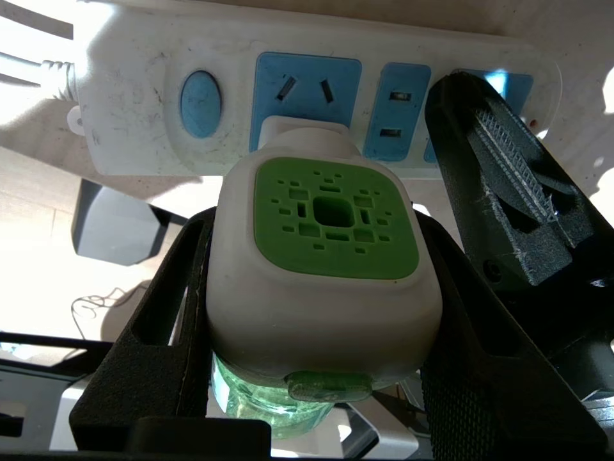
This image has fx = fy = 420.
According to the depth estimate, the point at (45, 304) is 4.5 ft from the camera.
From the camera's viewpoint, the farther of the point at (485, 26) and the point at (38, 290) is the point at (38, 290).
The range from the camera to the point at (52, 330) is 4.8 ft.
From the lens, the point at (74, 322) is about 4.7 ft away.
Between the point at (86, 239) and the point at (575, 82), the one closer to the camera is the point at (575, 82).
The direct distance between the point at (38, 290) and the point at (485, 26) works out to 5.0 ft.
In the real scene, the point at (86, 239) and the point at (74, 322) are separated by 2.4 ft, point to point.
